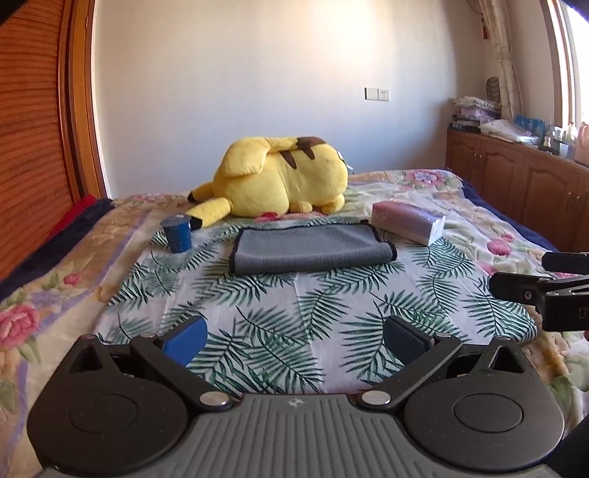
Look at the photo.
Is it the small blue cup or the leaf-print cloth that's farther from the camera? Answer in a sentence.
Answer:
Ranking the small blue cup and the leaf-print cloth by depth, the farther comes out as the small blue cup.
Is the tissue pack small enough across to fit a 50 millimetres opening? (Y/N)
Answer:
N
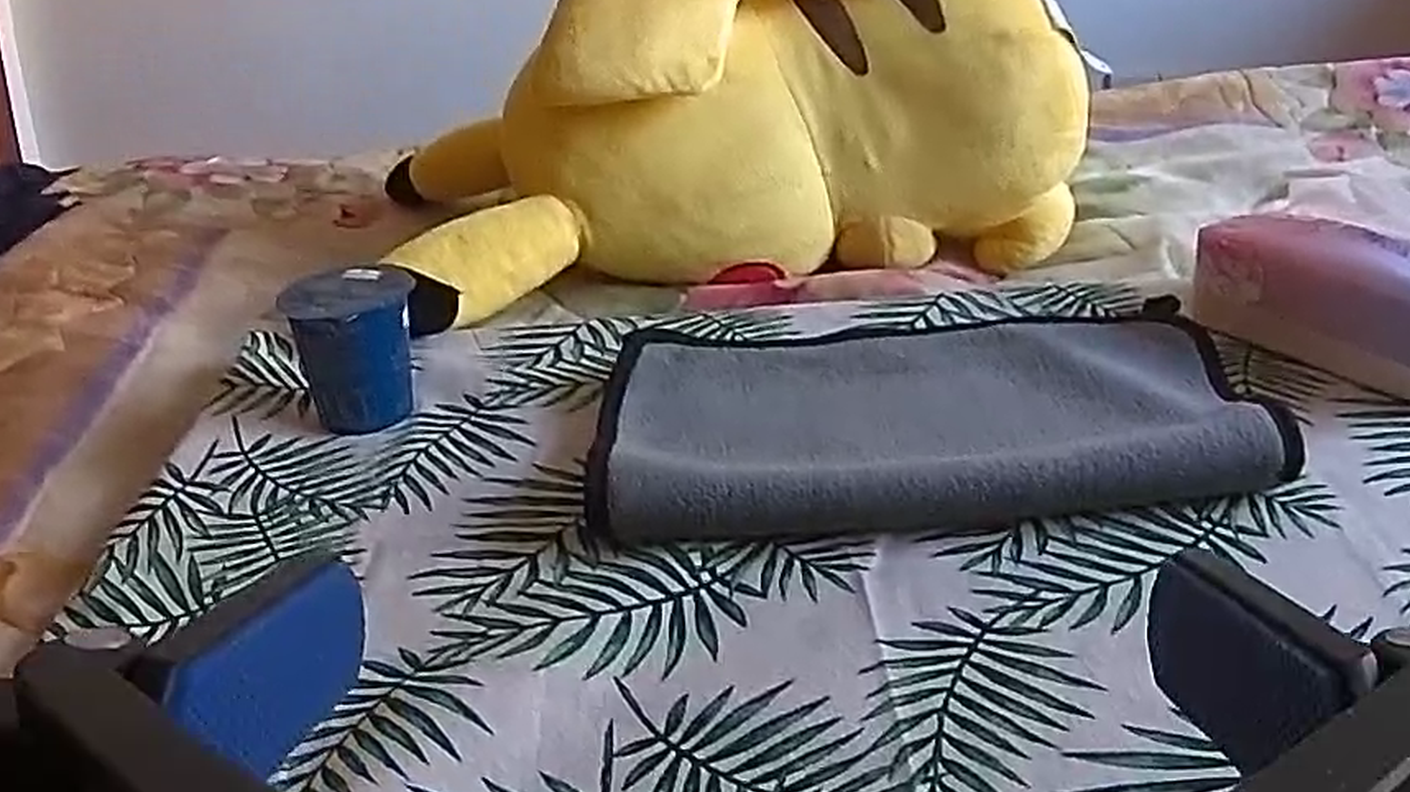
Is it the palm-leaf cloth or the yellow plush toy that's farther from the camera? Answer in a sentence.
Answer:
Ranking the palm-leaf cloth and the yellow plush toy by depth, the farther comes out as the yellow plush toy.
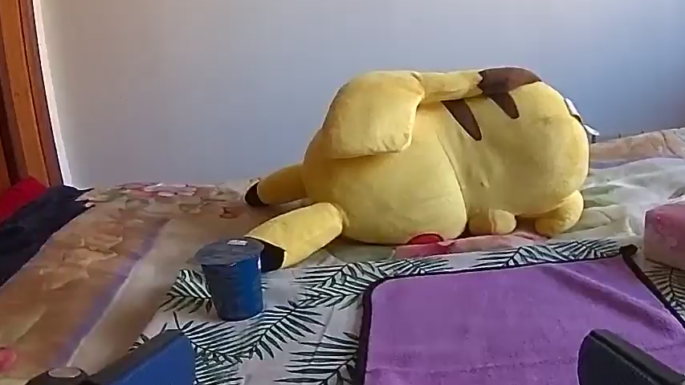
Is it the purple towel or the yellow plush toy that's farther from the camera? Answer in a sentence.
Answer:
Ranking the purple towel and the yellow plush toy by depth, the farther comes out as the yellow plush toy.
